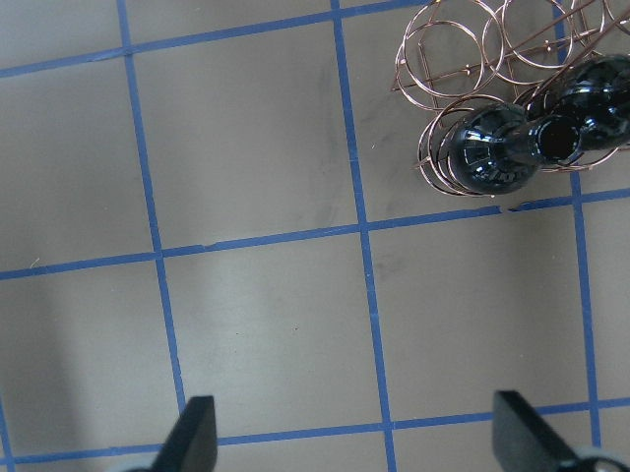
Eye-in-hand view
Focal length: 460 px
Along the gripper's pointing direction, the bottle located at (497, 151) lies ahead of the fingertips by 18.9cm.
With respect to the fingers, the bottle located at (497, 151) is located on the right.
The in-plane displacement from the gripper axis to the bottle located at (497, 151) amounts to 12.2cm right and 10.4cm up.
